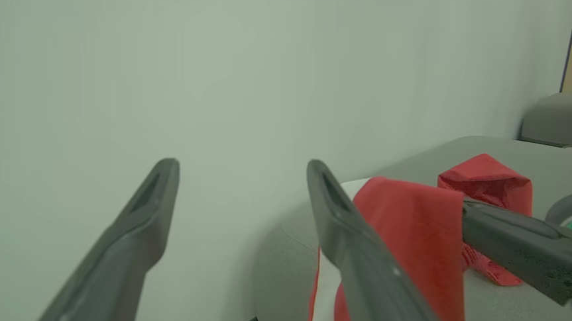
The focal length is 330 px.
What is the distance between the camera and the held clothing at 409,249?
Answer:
7.0 in.
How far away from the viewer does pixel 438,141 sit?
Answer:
48.9 in.
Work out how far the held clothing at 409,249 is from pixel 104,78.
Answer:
17.2 in.
